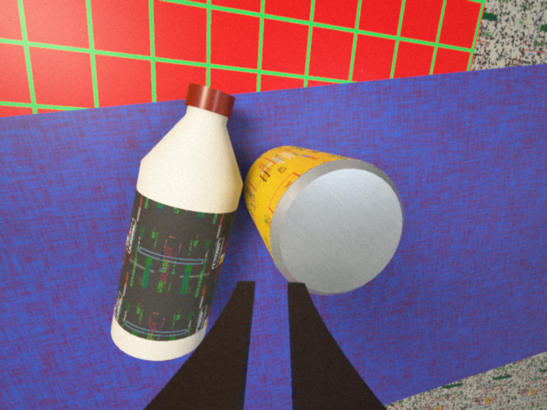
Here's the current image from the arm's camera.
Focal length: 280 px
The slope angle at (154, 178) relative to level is 39°.
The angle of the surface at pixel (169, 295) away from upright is 87°.
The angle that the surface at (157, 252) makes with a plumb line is 72°.
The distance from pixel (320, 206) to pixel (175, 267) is 3.8 inches.
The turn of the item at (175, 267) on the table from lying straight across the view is 74°.
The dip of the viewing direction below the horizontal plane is 70°.
